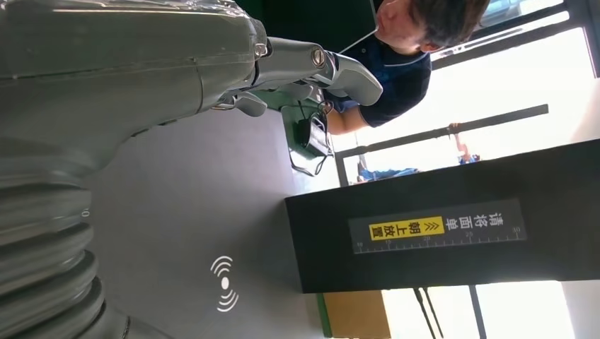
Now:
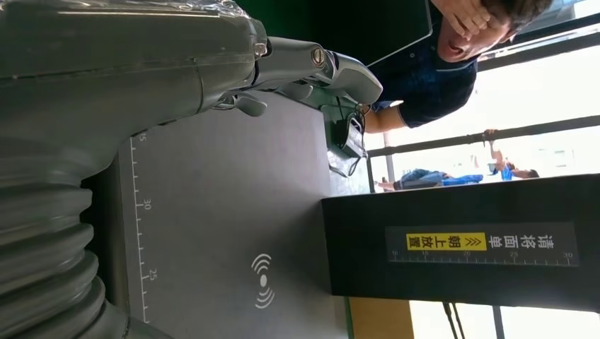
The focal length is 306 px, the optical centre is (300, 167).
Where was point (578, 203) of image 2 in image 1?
[521, 180]
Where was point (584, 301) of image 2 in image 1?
[533, 271]
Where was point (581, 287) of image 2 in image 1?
[530, 259]
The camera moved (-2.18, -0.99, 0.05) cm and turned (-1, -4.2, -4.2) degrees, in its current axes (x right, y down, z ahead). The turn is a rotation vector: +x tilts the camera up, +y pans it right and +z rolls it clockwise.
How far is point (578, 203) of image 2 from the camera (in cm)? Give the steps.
Same point in image 1: (521, 180)
Lens distortion: small
Corrected for the turn = (521, 180) rotated by (1, 4.2, 4.2) degrees = (555, 193)
Parallax in x = 555 - 578 = -23 px
Pixels from centre = 555 - 300 = 255 px
Depth = (focal length · move right - pixels from centre · move ahead) / parallax = (306 · (-2.18) - 255 · 0.05) / (-23) = (-667.08 - 12.75) / (-23) = -679.83 / (-23) = 29.6 cm
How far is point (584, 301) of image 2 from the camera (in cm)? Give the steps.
Same point in image 1: (533, 271)
Lens distortion: small
Corrected for the turn = (533, 271) rotated by (1, 4.2, 4.2) degrees = (560, 290)
Parallax in x = 560 - 584 = -24 px
Pixels from centre = 560 - 300 = 260 px
Depth = (focal length · move right - pixels from centre · move ahead) / parallax = (306 · (-2.18) - 260 · 0.05) / (-24) = (-667.08 - 13) / (-24) = -680.08 / (-24) = 28.3 cm
